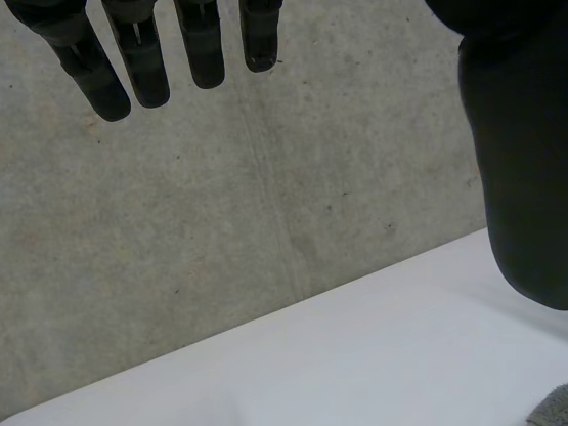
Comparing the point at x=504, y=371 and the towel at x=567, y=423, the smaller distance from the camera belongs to the towel at x=567, y=423.
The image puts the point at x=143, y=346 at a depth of 68 centimetres.
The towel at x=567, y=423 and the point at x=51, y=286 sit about 67 centimetres from each other.
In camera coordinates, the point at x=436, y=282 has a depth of 70 centimetres.
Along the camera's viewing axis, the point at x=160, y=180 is 65 centimetres out.
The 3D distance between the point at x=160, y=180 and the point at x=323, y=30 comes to 38 centimetres.
